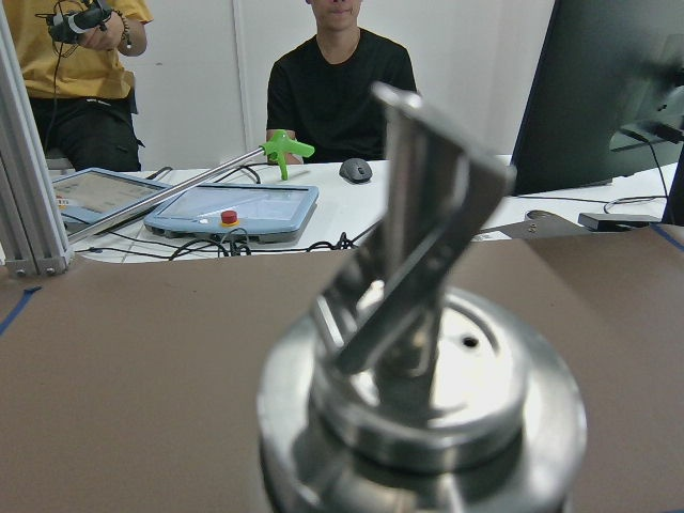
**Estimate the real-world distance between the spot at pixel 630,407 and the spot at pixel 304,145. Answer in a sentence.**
Going straight from the spot at pixel 630,407 to the spot at pixel 304,145 covers 88.6 cm.

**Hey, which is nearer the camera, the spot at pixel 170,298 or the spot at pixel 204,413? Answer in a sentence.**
From the camera's viewpoint, the closer of the spot at pixel 170,298 and the spot at pixel 204,413 is the spot at pixel 204,413.

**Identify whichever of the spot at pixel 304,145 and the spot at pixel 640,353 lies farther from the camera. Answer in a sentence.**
Comparing the spot at pixel 304,145 with the spot at pixel 640,353, the object at greater depth is the spot at pixel 304,145.

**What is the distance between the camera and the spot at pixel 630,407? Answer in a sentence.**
From the viewpoint of this photo, the spot at pixel 630,407 is 40.9 cm away.

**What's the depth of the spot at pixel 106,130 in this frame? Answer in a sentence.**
Relative to the camera, the spot at pixel 106,130 sits at a depth of 126.7 cm.

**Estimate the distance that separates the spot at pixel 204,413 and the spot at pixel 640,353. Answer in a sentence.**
In the real scene, the spot at pixel 204,413 and the spot at pixel 640,353 are separated by 40.6 cm, point to point.

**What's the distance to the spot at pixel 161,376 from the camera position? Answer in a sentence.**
From the viewpoint of this photo, the spot at pixel 161,376 is 44.1 cm away.

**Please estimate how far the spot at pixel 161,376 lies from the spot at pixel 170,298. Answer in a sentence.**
A string stretched from the spot at pixel 161,376 to the spot at pixel 170,298 would measure 12.9 cm.

